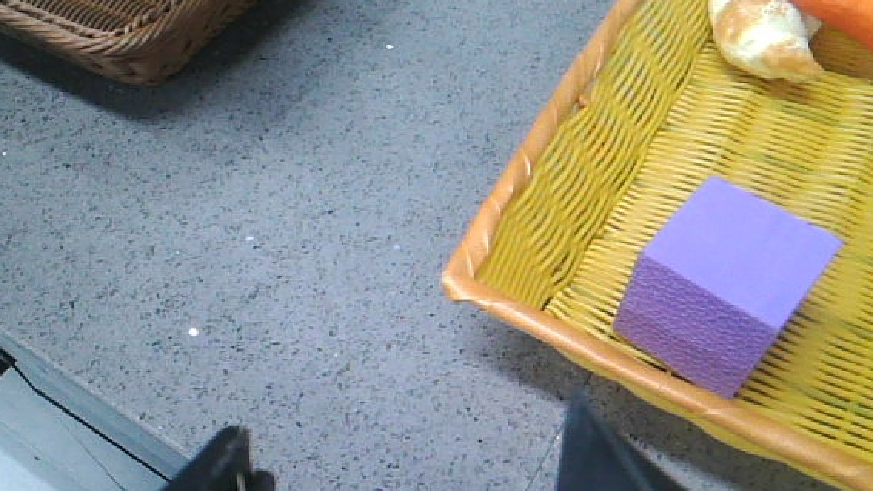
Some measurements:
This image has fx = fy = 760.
Would the centre of the photo get closer to the carrot if the carrot were nudged slightly leftward? -> yes
Which side of the photo, bottom or top, should a crop start from so that the purple block at (727, 271) disappears before the carrot? -> bottom
To hide the carrot, which half of the photo should you cover, the right or left? -> right
A horizontal line sweeps up the photo from the bottom edge. Which of the carrot or the purple block at (727, 271) does it touch first? -> the purple block
